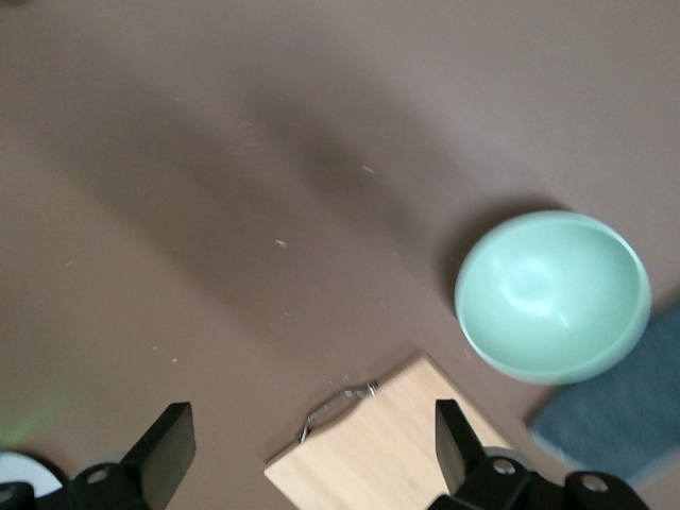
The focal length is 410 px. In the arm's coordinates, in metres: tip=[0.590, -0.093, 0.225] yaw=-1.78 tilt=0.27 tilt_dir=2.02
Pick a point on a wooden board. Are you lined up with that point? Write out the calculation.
Wooden board: pixel (372, 461)
Going straight down, the gripper lands at: (379, 254)
Offset right in the image ≈ -0.005 m
Offset up in the image ≈ -0.230 m
Image right, in the arm's axes = (cos(yaw), sin(yaw)) = (cos(-1.78), sin(-1.78)) = (-0.208, -0.978)
Image up, in the arm's axes = (-sin(yaw), cos(yaw)) = (0.978, -0.208)
Move = offset right × image right + offset up × image up = -0.005 × (-0.208, -0.978) + (-0.230) × (0.978, -0.208) = (-0.224, 0.053) m
New position = tip + move = (0.590, -0.093) + (-0.224, 0.053) = (0.366, -0.040) m
Length of the move = √((-0.224)² + 0.053²) = 0.230 m
Lined up (within 0.02 m)? 0.230 ≥ 0.02, so no
